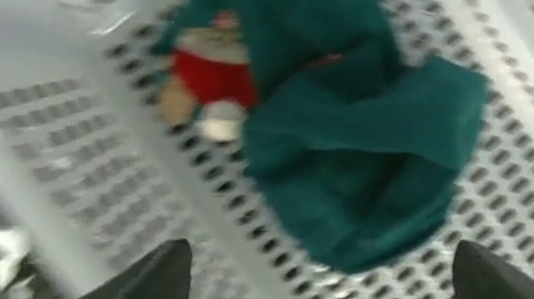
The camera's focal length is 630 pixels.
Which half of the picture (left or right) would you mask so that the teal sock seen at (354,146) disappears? right
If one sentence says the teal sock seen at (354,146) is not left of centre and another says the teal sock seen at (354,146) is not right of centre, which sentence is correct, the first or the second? the first
